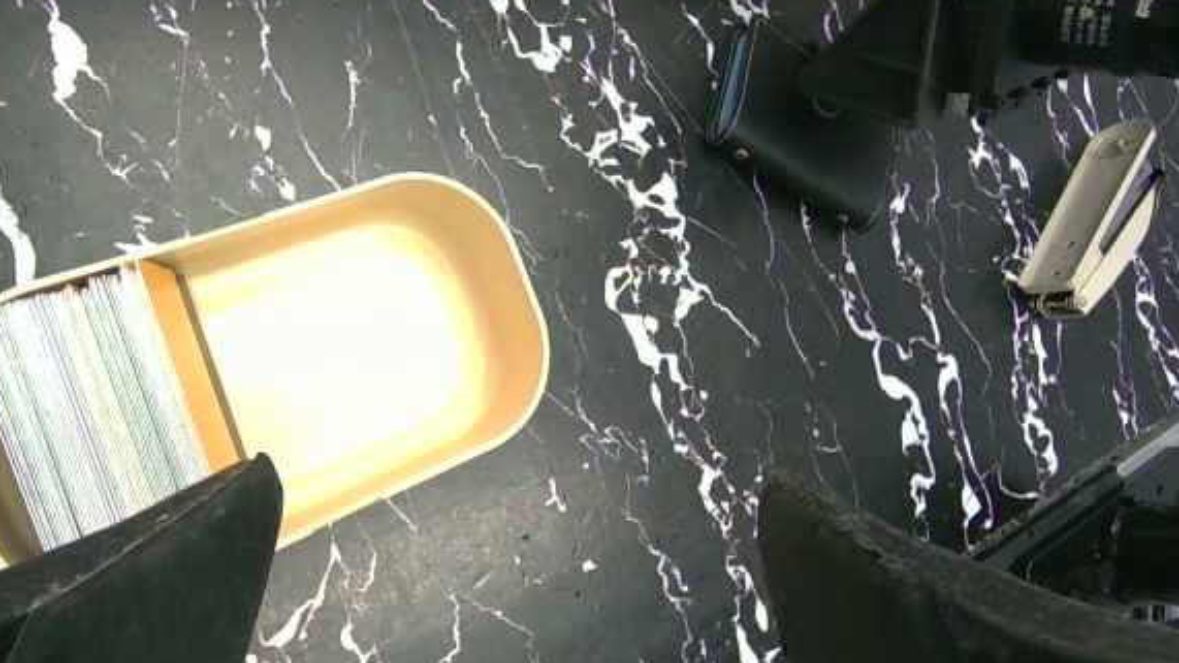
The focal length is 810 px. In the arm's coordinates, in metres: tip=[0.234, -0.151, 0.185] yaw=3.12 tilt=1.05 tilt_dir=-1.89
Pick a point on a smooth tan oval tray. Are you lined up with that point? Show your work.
Smooth tan oval tray: pixel (370, 331)
Spot straight below the gripper: (313, 474)
Offset right in the picture ≈ 0.021 m
Offset up in the picture ≈ 0.055 m
Picture right, in the arm's axes = (cos(yaw), sin(yaw)) = (cos(3.12), sin(3.12)) = (-1.000, 0.022)
Picture up, in the arm's axes = (-sin(yaw), cos(yaw)) = (-0.022, -1.000)
Move = offset right × picture right + offset up × picture up = 0.021 × (-1.000, 0.022) + 0.055 × (-0.022, -1.000) = (-0.022, -0.055) m
Goal = tip + move = (0.234, -0.151) + (-0.022, -0.055) = (0.212, -0.206) m
Length of the move = √((-0.022)² + (-0.055)²) = 0.059 m
Lined up (within 0.02 m)? 0.059 ≥ 0.02, so no
